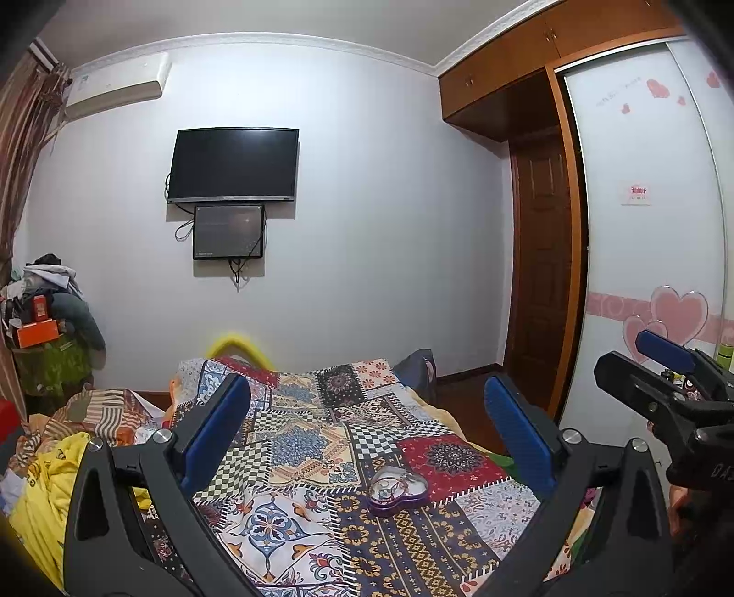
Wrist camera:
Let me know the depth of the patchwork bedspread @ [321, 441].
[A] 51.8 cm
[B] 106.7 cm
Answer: A
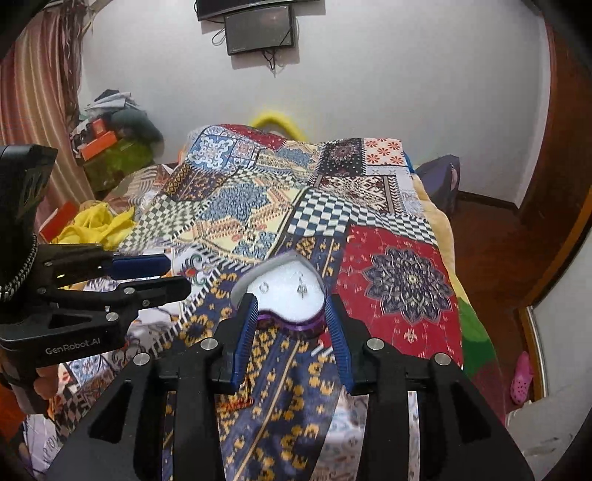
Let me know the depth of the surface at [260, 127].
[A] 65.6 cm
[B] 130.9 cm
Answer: B
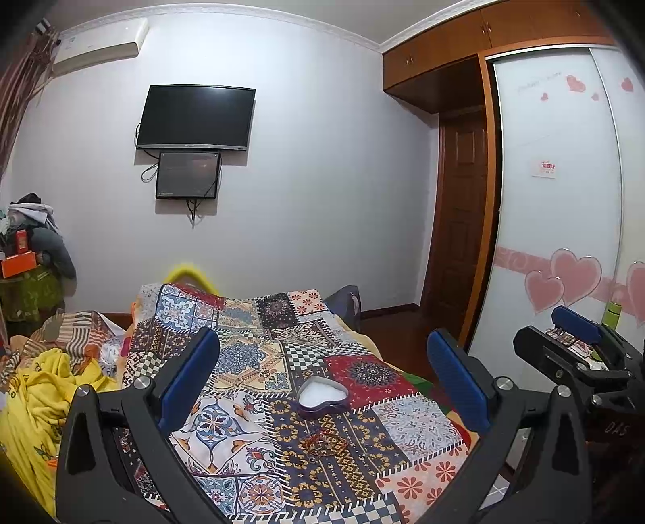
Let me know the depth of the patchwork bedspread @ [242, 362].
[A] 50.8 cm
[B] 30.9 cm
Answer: A
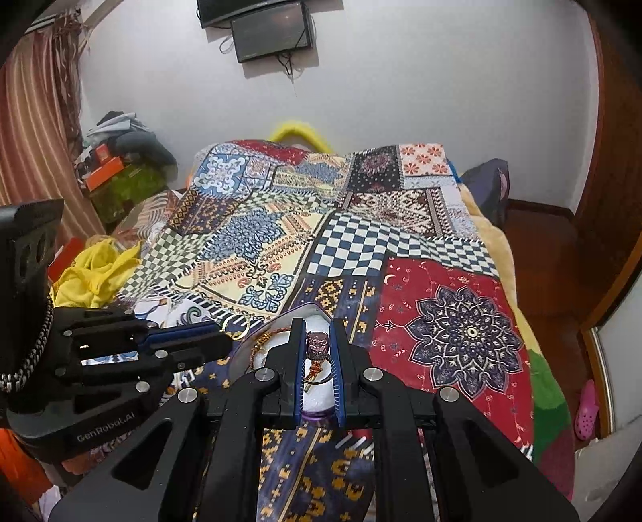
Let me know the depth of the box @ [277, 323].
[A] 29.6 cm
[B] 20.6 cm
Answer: B
